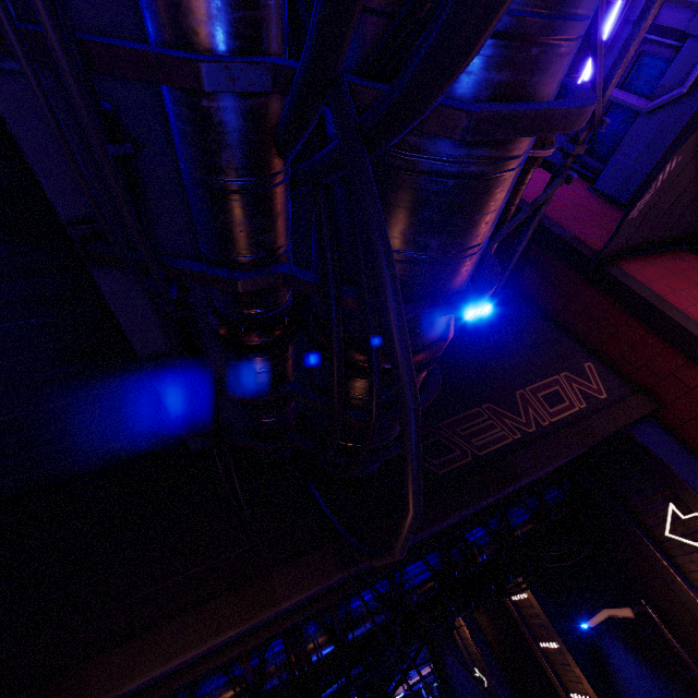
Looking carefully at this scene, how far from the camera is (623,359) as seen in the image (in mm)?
9219

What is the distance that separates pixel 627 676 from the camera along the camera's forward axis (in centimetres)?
1154

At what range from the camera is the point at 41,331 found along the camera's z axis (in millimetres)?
4145

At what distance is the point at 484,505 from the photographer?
8.89 metres

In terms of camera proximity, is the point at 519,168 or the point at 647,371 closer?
the point at 519,168

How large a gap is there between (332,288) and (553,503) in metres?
11.5

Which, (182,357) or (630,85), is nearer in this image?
(182,357)

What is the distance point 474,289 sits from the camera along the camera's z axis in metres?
3.33

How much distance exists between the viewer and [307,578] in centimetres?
557

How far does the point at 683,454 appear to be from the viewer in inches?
325

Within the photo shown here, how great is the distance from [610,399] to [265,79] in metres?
10.1

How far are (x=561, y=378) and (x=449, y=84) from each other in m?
9.46

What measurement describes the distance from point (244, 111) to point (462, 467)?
23.0 feet

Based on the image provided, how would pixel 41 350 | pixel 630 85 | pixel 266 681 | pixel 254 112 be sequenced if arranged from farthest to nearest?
pixel 630 85 → pixel 266 681 → pixel 41 350 → pixel 254 112

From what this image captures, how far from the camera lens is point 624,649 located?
37.3 ft

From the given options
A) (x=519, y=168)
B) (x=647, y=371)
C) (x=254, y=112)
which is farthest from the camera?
(x=647, y=371)

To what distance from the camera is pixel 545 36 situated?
6.09ft

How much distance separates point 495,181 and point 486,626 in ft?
79.7

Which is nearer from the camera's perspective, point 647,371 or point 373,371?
point 373,371

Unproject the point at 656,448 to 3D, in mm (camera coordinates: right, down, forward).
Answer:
(7278, 2366, 8273)

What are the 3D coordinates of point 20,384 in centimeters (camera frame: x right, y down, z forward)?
(-429, 46, 455)

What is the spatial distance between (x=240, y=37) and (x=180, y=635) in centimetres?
682

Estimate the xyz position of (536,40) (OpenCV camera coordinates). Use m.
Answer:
(0.99, -1.64, 1.86)
